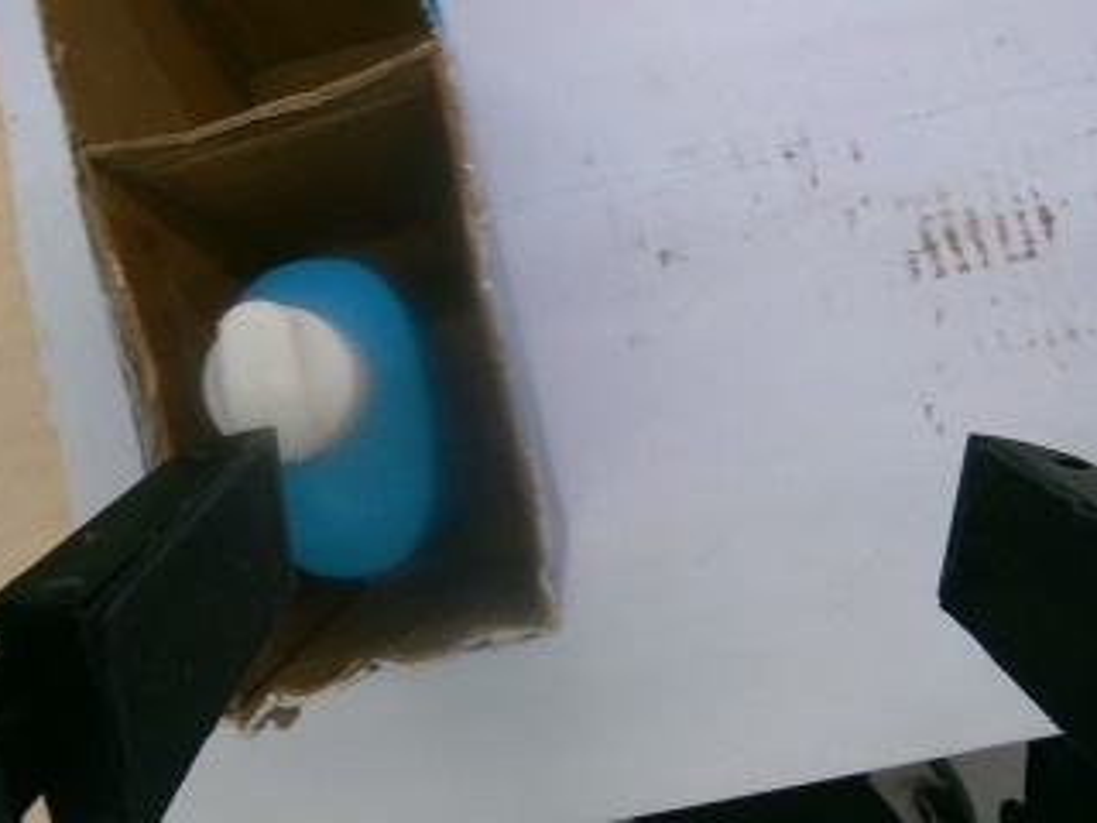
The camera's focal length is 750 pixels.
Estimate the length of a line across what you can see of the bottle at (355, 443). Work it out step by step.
True size ≈ 8.0 cm
Opposite edges: (260, 276), (415, 548)
Size in pixels = √((415 − 260)² + (548 − 276)²) = 313 px
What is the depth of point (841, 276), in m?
0.350
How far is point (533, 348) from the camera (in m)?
0.352
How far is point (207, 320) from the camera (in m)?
0.236
